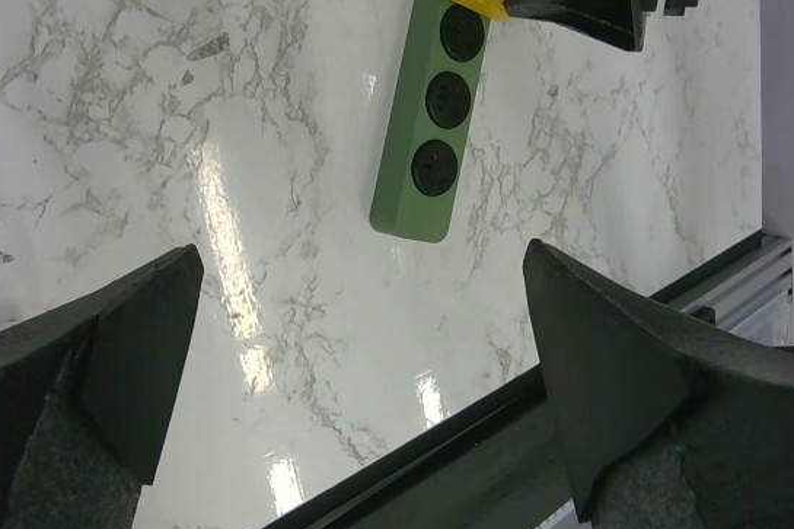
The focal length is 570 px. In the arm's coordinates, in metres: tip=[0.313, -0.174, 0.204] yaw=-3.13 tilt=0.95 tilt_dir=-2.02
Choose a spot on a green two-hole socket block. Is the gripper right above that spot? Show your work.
Green two-hole socket block: pixel (447, 35)
Spot straight below the gripper: (181, 203)
Gap right in the image ≈ 0.161 m
Gap up in the image ≈ 0.101 m
Image right, in the arm's axes = (cos(yaw), sin(yaw)) = (cos(-3.13), sin(-3.13)) = (-1.000, -0.012)
Image up, in the arm's axes = (-sin(yaw), cos(yaw)) = (0.012, -1.000)
Move = gap right · image right + gap up · image up = 0.161 · (-1.000, -0.012) + 0.101 · (0.012, -1.000) = (-0.160, -0.103) m
Target = tip + move = (0.313, -0.174) + (-0.160, -0.103) = (0.153, -0.277) m
Distance to move = √((-0.160)² + (-0.103)²) = 0.190 m
Lined up (within 0.02 m)? 0.190 ≥ 0.02, so no
